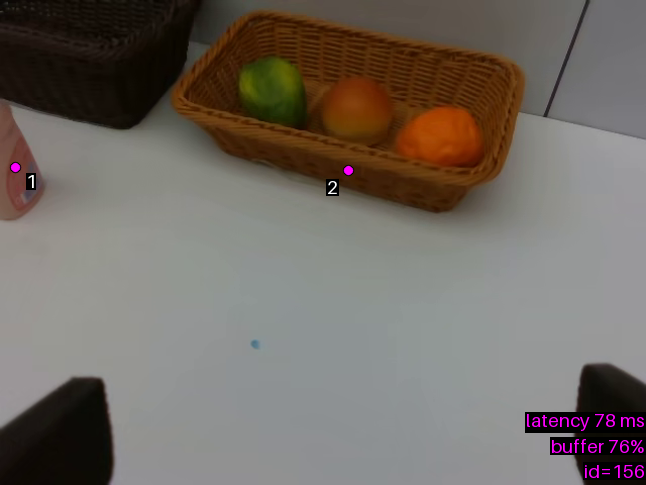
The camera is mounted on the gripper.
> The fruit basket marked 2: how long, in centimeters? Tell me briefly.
Approximately 28.1cm.
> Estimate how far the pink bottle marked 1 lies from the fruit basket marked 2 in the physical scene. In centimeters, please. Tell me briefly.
Around 26.1cm.
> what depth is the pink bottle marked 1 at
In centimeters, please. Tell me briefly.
47.8cm or so.
